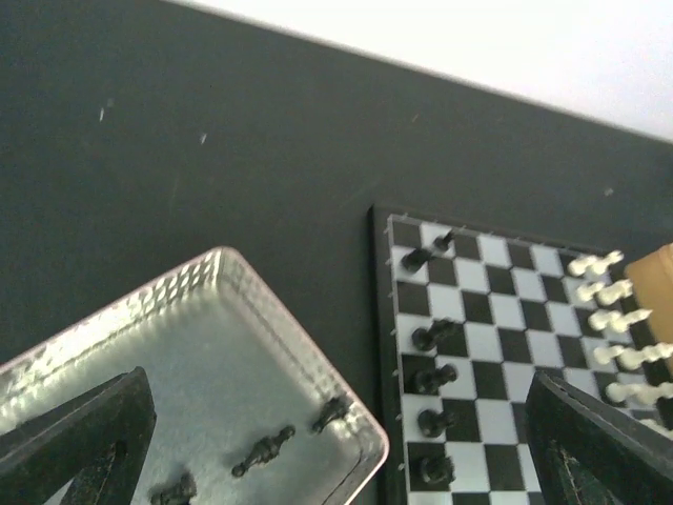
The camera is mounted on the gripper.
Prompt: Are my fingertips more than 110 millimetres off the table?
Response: Yes

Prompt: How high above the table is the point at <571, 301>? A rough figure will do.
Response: Its height is 16 millimetres.

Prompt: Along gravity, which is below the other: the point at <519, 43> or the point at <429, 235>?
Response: It's the point at <429, 235>.

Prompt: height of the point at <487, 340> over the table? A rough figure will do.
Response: It's 15 millimetres up.

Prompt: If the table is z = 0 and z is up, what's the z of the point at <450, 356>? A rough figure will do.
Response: It's 15 millimetres up.

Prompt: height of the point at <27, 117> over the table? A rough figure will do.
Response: Its height is 0 millimetres.

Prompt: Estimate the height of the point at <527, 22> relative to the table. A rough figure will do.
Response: Its height is 80 millimetres.

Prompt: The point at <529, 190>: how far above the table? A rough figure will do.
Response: Its height is 0 millimetres.

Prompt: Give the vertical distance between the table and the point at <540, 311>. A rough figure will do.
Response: It's 16 millimetres up.

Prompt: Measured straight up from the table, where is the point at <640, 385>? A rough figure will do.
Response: It's 20 millimetres up.

